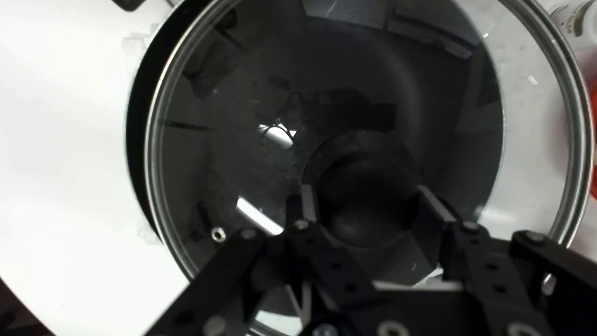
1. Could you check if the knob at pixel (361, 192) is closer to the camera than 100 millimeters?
No
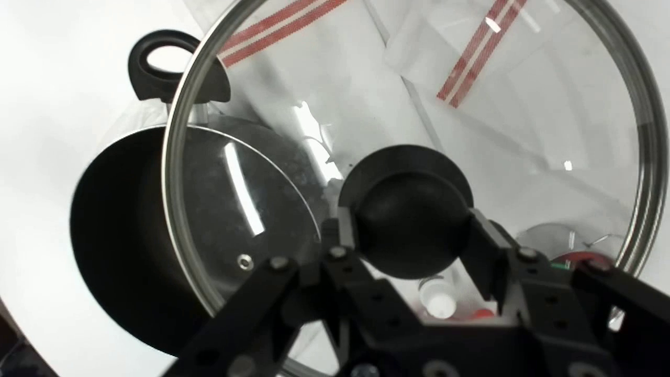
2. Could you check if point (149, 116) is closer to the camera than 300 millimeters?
No
